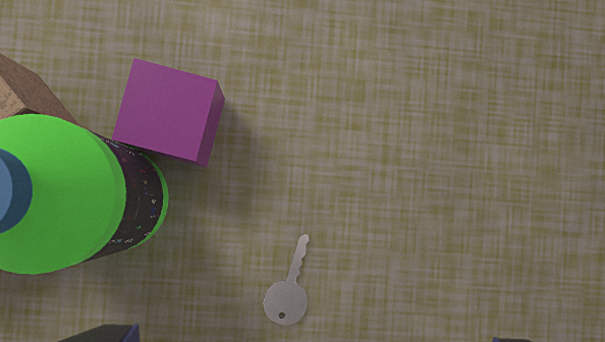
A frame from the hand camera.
depth of the block at pixel <169, 113> ... 26.2 centimetres.
range to the point at <430, 159> ... 31.5 centimetres.
distance camera to the key at pixel <288, 292> ... 30.0 centimetres.
lens-to-bottle at pixel <39, 194> distance ... 17.2 centimetres.
the point at <393, 149> depth value ... 31.4 centimetres.
the point at <166, 196>/the point at <90, 238> farther from lens ... The point at <166, 196>.
the point at <582, 125> observed depth ... 32.3 centimetres.
the point at <474, 280> depth ... 31.1 centimetres.
